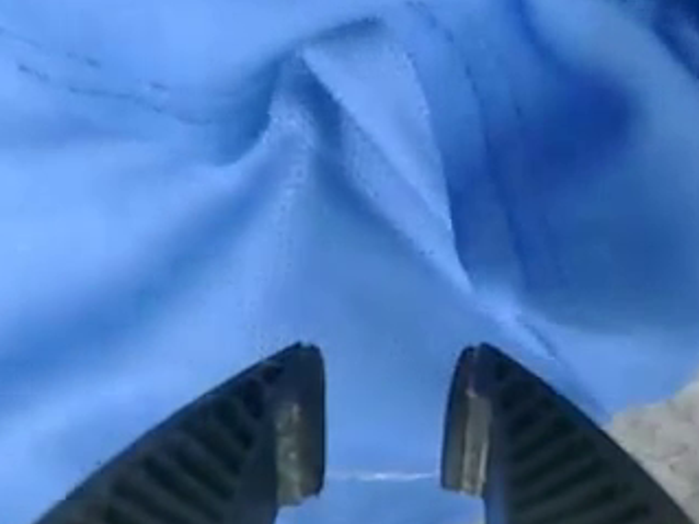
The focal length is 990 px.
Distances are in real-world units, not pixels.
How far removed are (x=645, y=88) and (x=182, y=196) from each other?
0.239 feet

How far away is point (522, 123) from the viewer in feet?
0.448

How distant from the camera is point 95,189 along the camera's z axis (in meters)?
0.159

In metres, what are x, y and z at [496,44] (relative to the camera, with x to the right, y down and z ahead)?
(0.020, -0.029, 0.130)

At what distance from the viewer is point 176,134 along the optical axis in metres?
0.148

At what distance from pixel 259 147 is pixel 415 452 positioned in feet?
0.199

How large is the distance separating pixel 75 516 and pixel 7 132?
7.8 centimetres

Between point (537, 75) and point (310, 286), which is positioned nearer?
point (537, 75)

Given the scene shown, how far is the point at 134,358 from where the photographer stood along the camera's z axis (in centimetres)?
17.6

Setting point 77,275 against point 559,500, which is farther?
point 77,275

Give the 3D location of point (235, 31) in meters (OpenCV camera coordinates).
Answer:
(-0.014, -0.028, 0.118)

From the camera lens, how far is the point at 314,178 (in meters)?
0.150

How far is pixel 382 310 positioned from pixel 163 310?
0.125ft

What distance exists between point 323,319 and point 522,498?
6.7 cm

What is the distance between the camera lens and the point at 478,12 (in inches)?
5.04

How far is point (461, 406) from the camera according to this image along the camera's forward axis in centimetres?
12.4

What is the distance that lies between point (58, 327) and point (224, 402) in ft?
0.230

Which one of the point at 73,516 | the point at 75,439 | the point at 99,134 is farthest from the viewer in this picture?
the point at 75,439

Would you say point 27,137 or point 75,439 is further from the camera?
point 75,439

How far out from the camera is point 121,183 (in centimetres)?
15.8

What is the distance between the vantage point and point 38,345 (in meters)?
0.180

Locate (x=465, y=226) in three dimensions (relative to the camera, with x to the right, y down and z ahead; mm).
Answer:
(17, -5, 147)

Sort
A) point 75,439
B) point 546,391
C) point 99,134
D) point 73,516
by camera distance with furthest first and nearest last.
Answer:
point 75,439 → point 99,134 → point 546,391 → point 73,516
